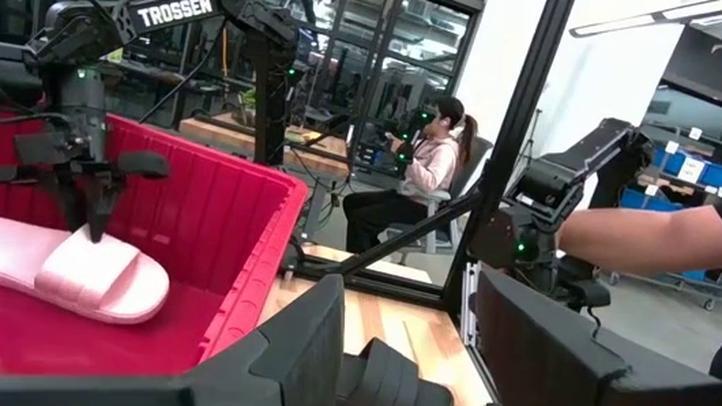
Query: What is the distance between the camera and the point at 519,294? Measure in inches.
Result: 3.5in
Query: How far into the scene is the point at 183,327, counting from the camera? Measure in inches.
Result: 21.8in
Query: Tell me the distance between the point at 183,327 and the point at 519,294. Measure in inches.
Result: 21.6in
Query: From the camera's point of view, is the point at 115,177 more than 14in away? Write 1 for yes and 0 for no.
Result: 1
Query: Please compare the point at 342,29 and the point at 117,76 and say which is nearer to the camera.
Result: The point at 117,76
